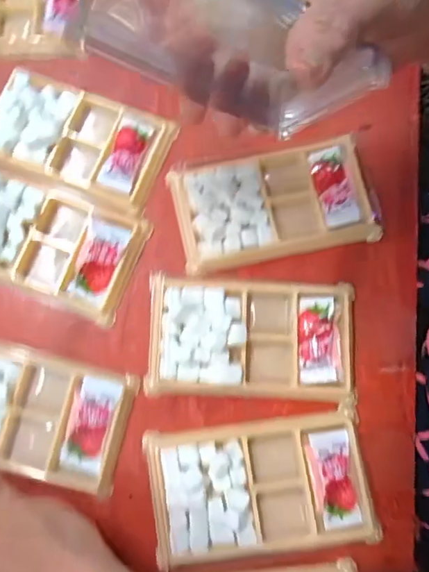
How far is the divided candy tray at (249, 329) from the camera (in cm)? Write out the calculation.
Edges: (149, 335), (353, 341)
True span ≈ 13.6 cm
Span in the image = √((353 − 149)² + (341 − 335)²) = 204 px
Focal length ≈ 460 px
Depth = focal length × true span / span in the image = 460 × 13.6 / 204 = 30.7 cm
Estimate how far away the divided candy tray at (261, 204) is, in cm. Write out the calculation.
Edges: (179, 231), (372, 193)
True span ≈ 13.9 cm
Span in the image = √((372 − 179)² + (231 − 193)²) = 197 px
Depth = focal length × true span / span in the image = 460 × 13.9 / 197 = 32.5 cm
